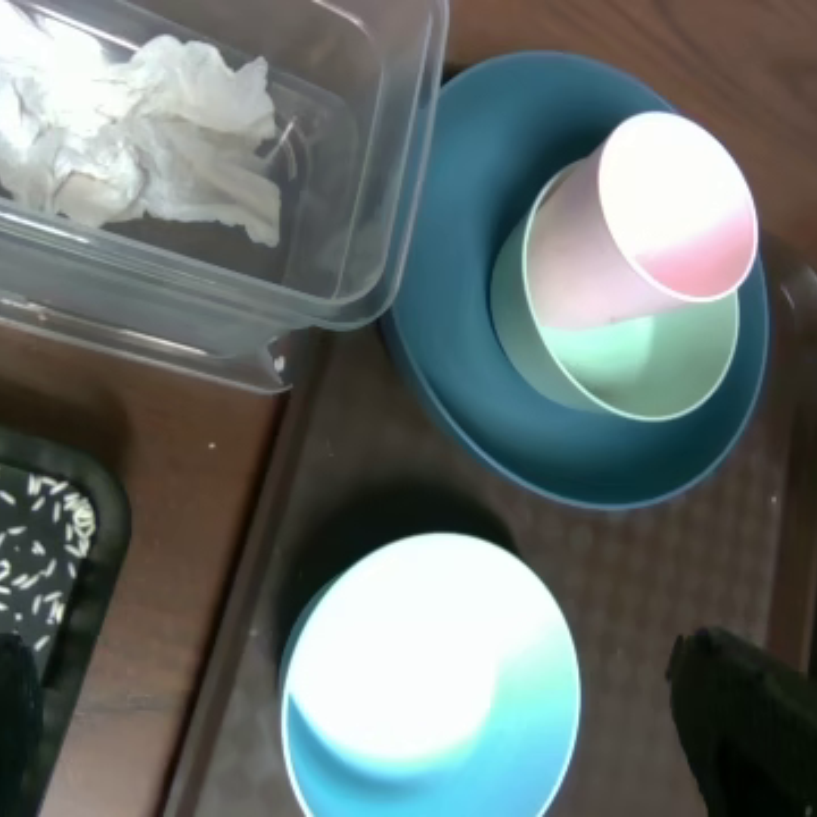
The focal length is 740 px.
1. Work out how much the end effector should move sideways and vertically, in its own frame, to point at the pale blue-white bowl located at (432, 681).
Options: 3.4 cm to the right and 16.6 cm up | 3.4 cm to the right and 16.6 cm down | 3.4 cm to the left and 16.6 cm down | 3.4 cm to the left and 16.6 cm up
3.4 cm to the right and 16.6 cm down
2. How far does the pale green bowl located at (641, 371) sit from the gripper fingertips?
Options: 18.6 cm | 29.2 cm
29.2 cm
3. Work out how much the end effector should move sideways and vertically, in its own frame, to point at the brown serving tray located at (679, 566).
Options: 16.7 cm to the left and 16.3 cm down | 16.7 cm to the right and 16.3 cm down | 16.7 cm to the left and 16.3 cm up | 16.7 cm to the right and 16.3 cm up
16.7 cm to the right and 16.3 cm down
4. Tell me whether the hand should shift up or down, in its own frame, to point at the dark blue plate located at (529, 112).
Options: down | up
up
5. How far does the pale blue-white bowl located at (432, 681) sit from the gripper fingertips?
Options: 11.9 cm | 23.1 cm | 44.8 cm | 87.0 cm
23.1 cm
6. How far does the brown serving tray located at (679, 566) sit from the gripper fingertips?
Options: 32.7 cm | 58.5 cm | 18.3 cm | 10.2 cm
32.7 cm
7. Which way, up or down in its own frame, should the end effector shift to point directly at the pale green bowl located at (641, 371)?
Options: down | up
down
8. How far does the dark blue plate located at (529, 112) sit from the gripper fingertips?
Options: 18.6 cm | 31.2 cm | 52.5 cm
31.2 cm
